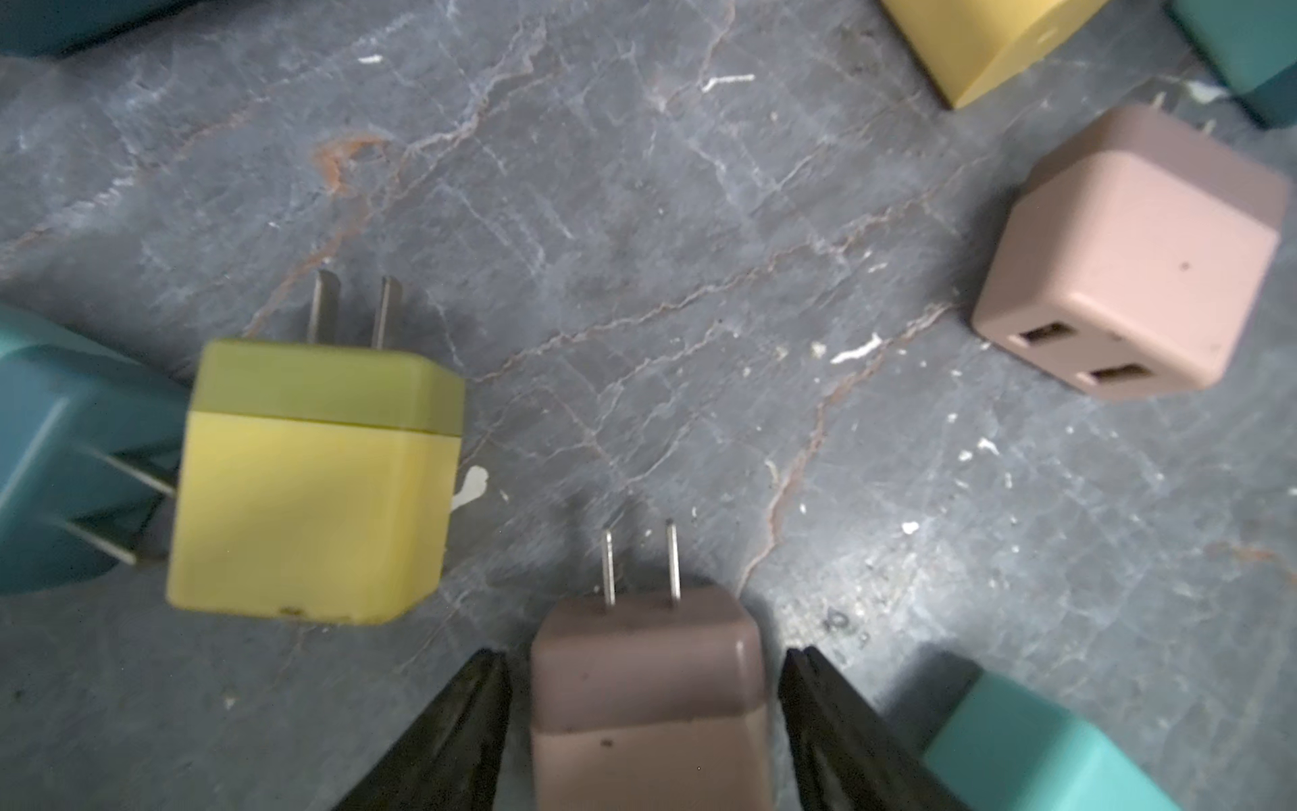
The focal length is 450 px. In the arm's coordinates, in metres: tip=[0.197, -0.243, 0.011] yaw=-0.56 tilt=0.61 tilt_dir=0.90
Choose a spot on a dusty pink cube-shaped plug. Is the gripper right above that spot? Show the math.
Dusty pink cube-shaped plug: pixel (1146, 217)
Going straight down, the gripper lands at: (644, 667)
Gap right in the image ≈ 0.099 m
Gap up in the image ≈ 0.085 m
Image right, in the arm's axes = (cos(yaw), sin(yaw)) = (cos(-0.56), sin(-0.56)) = (0.847, -0.531)
Image up, in the arm's axes = (-sin(yaw), cos(yaw)) = (0.531, 0.847)
Move = gap right × image right + gap up × image up = 0.099 × (0.847, -0.531) + 0.085 × (0.531, 0.847) = (0.129, 0.019) m
Goal = tip + move = (0.197, -0.243) + (0.129, 0.019) = (0.326, -0.224) m
Distance to move = √(0.129² + 0.019²) = 0.130 m
Lined up (within 0.02 m)? 0.130 ≥ 0.02, so no
